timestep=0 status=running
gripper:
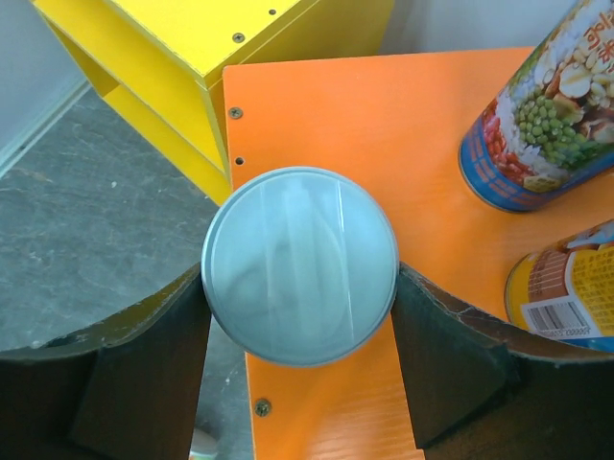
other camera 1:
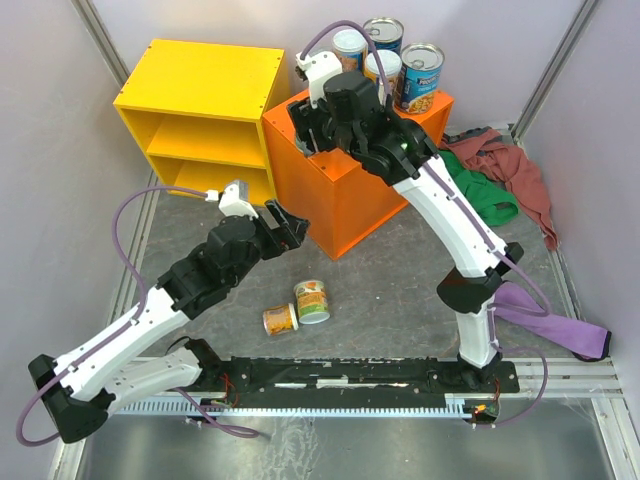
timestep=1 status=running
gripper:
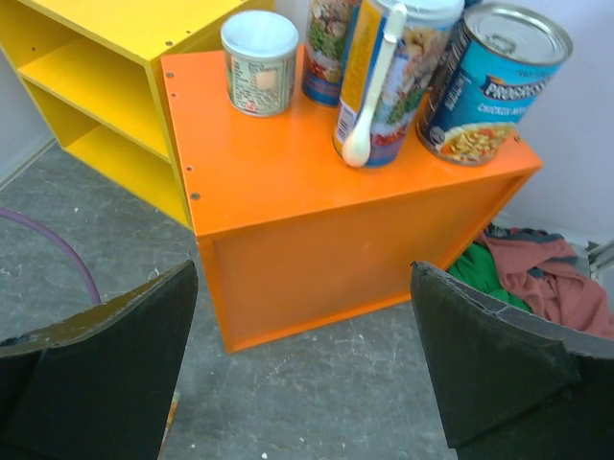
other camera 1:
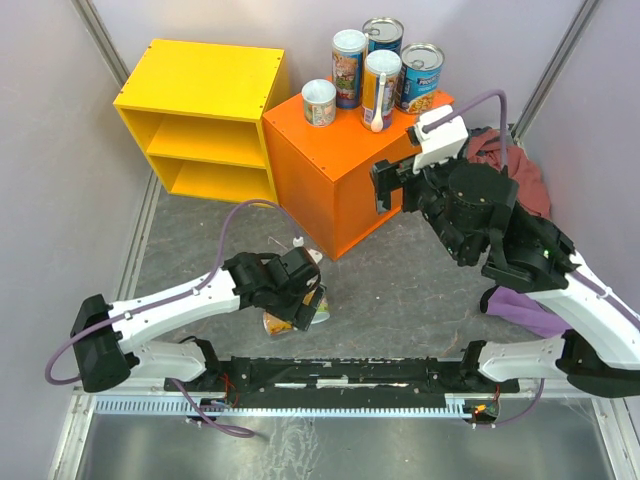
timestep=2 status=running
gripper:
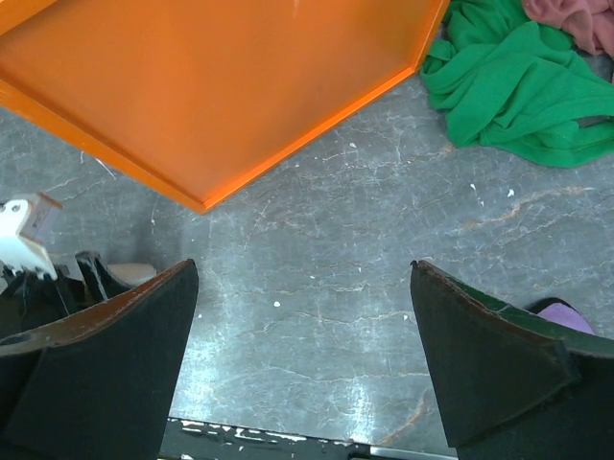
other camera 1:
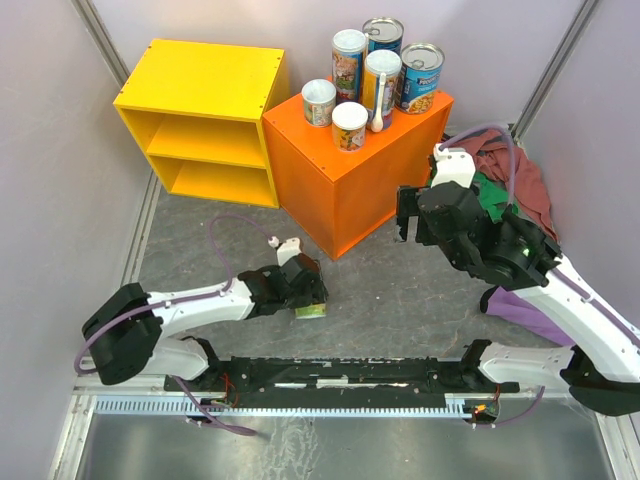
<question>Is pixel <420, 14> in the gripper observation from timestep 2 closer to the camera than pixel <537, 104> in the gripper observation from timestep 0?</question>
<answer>No</answer>
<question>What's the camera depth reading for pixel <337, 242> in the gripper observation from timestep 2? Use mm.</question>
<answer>471</answer>
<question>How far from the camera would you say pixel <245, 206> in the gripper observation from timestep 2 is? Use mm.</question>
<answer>484</answer>
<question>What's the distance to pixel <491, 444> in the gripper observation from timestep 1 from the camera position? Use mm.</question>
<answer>87</answer>
